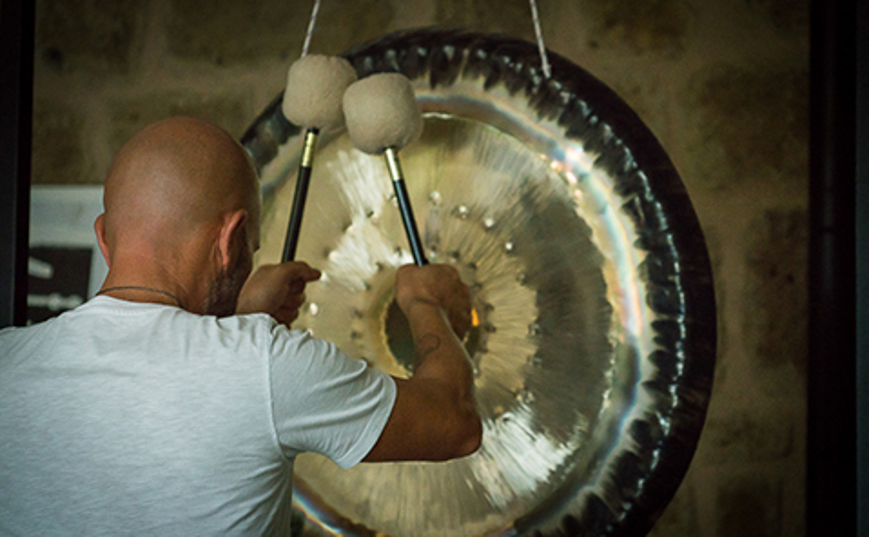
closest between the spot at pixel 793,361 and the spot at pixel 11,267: The spot at pixel 11,267.
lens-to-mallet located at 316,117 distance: 1139 millimetres.
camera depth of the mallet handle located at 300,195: 1156 millimetres.
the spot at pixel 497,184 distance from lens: 1222 millimetres.
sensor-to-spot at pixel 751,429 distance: 1605 millimetres.
